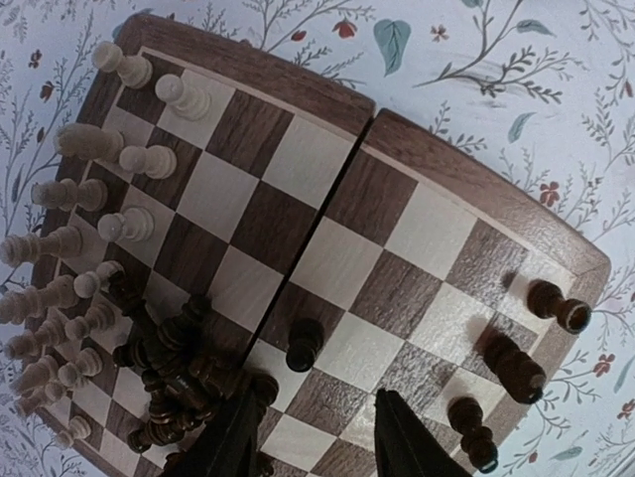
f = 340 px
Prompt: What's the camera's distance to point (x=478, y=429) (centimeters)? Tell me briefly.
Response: In this image, the depth of point (x=478, y=429) is roughly 11.5 cm.

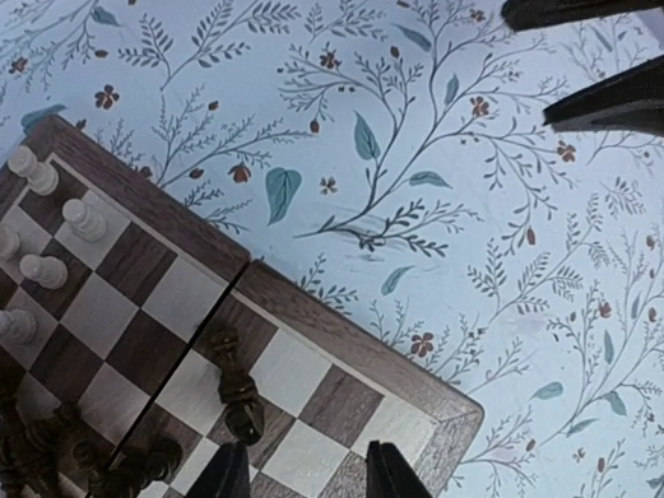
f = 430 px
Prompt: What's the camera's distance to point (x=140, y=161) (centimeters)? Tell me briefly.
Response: In this image, the depth of point (x=140, y=161) is roughly 22.6 cm.

